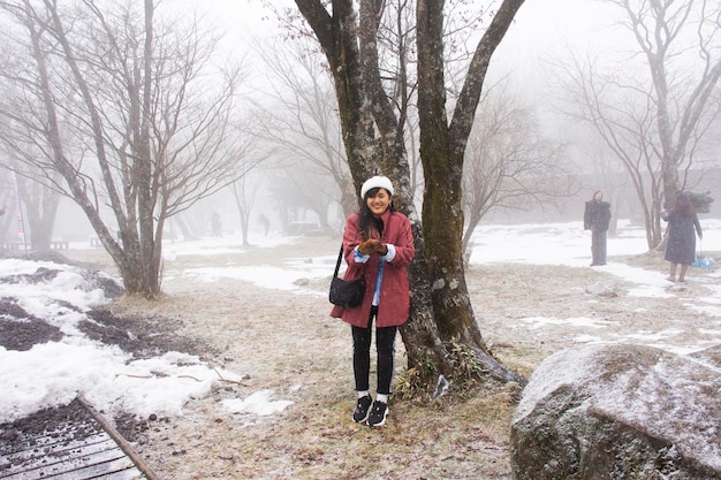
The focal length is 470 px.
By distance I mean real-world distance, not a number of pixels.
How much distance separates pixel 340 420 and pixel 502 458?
1.19 meters

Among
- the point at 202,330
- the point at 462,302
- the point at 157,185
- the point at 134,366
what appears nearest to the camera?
the point at 462,302

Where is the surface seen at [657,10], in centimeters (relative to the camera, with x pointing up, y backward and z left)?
(671, -1368, -869)

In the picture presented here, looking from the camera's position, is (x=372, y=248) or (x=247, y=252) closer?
(x=372, y=248)

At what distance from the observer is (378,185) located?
3215 millimetres

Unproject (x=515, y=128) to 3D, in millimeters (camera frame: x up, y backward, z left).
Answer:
(2844, -11891, -3944)

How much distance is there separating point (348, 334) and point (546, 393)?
4.04 metres

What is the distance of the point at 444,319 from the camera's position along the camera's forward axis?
12.3 feet

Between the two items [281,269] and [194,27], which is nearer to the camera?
[194,27]

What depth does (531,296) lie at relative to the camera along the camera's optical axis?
848cm

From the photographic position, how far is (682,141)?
41.9 feet

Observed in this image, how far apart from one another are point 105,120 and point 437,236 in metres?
7.96

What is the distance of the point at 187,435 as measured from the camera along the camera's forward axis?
3.35 m

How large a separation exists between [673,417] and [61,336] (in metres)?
5.46

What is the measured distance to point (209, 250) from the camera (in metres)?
25.4

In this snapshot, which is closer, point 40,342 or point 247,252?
point 40,342

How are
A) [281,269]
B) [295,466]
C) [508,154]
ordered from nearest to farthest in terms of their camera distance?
[295,466]
[508,154]
[281,269]

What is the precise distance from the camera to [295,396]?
13.3ft

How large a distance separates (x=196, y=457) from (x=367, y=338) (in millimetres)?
1364

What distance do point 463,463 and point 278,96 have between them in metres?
14.4

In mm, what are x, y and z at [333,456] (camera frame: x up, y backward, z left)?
(-1358, -2930, 170)

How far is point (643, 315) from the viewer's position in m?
6.65

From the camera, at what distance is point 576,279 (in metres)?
10.1
